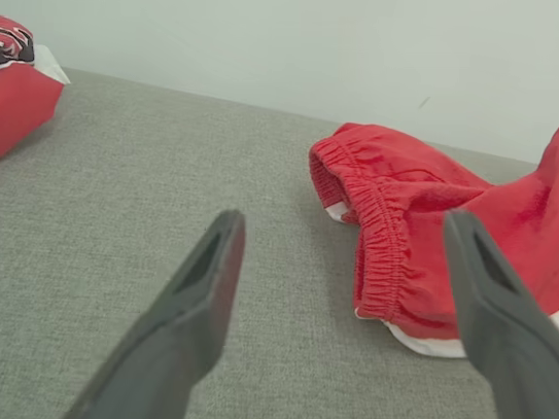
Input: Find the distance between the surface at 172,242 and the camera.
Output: 265 millimeters
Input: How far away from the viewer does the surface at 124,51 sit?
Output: 556 millimeters
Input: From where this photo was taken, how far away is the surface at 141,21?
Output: 540 millimeters
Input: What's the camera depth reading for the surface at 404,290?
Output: 215 millimeters
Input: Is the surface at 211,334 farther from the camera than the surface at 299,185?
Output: No
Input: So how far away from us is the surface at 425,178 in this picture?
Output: 260 millimeters
